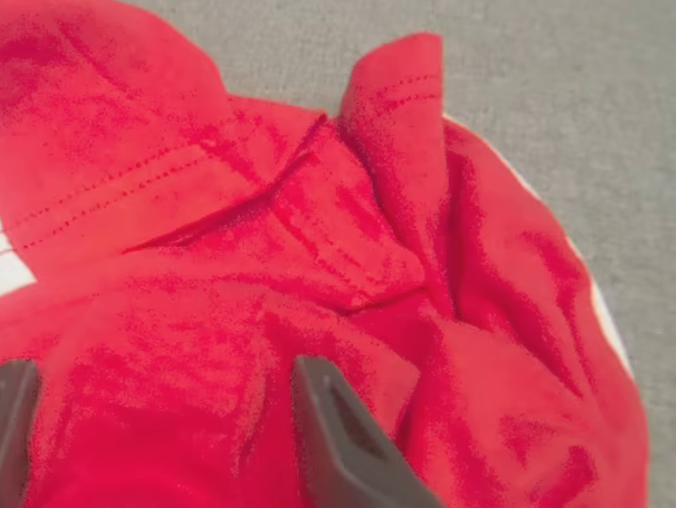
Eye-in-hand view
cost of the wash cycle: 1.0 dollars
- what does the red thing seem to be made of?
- it looks like soft fabric with stitched seams.
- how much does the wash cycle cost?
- the wash cycle costs 1.0 dollars.
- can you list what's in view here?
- crumpled red cloth, two dark gripper fingers, grey surface
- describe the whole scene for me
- a bunched-up red piece of cloth with stitched hems lies on a grey, textured surface. two dark gripper fingers reach in from the bottom of the view, and a bit of white shows at the left and along the right edge of the cloth.
- Looking at this photo, what's the depth of the garment at column 126, row 161?
- Maybe 14.3 cm.
- Estimate, in the real 3D scene, the distance from the garment at column 126, row 161 to the point at column 576, row 344.
- The distance is about 10.3 cm.
